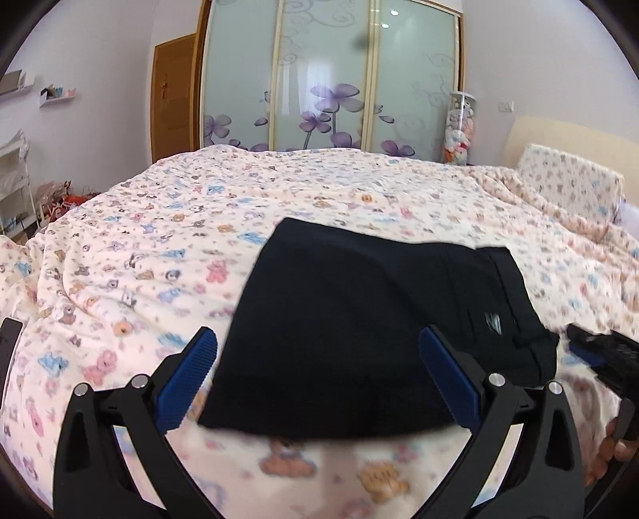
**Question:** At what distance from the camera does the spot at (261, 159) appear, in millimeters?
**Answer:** The spot at (261, 159) appears at a camera distance of 952 mm.

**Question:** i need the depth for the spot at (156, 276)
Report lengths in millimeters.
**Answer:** The distance between the lens and the spot at (156, 276) is 289 mm.

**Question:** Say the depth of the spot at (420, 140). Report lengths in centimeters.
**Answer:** The spot at (420, 140) has a depth from the camera of 195.5 cm.

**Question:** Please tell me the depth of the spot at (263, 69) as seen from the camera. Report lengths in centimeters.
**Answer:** The spot at (263, 69) sits 165.2 cm from the camera.

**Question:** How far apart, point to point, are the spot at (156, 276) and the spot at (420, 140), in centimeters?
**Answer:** From the spot at (156, 276) to the spot at (420, 140) it is 233.8 cm.

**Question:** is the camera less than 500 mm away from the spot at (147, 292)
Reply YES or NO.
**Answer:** YES

